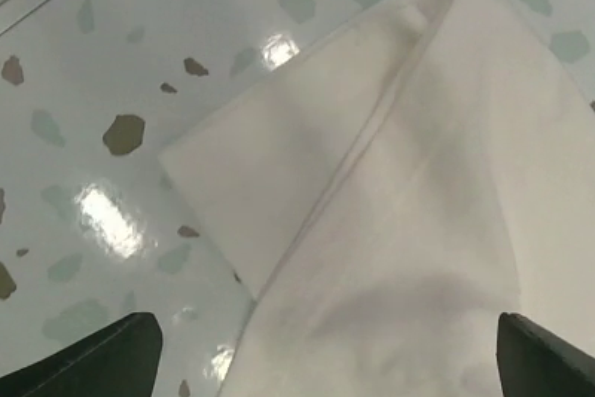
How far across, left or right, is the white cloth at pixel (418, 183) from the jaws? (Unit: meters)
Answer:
Right 0.036 meters.
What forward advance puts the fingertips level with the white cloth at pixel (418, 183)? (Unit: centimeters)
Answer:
10.3 centimeters.
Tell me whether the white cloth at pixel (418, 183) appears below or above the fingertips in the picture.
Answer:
Above.
